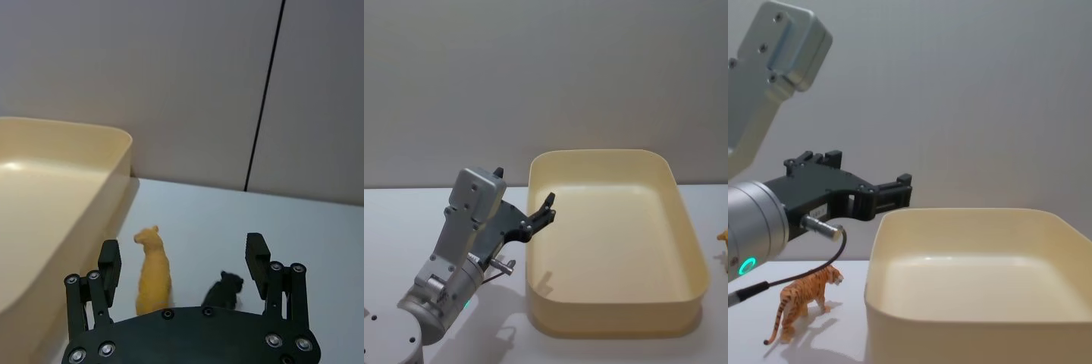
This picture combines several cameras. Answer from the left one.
Depth estimate for the black toy animal at (x=224, y=291), please.
Answer:
30.8 cm
If you stretched a string from the black toy animal at (x=224, y=291) straight to the yellow toy animal at (x=153, y=270), how long would it be?
Answer:
9.3 cm
Checking: how far is the cream central storage box at (x=85, y=144) from my camera right now?
Answer:
46.0 cm
For the spot at (x=345, y=99) and the yellow toy animal at (x=153, y=270), whose distance to the camera is larger?
Answer:
the spot at (x=345, y=99)
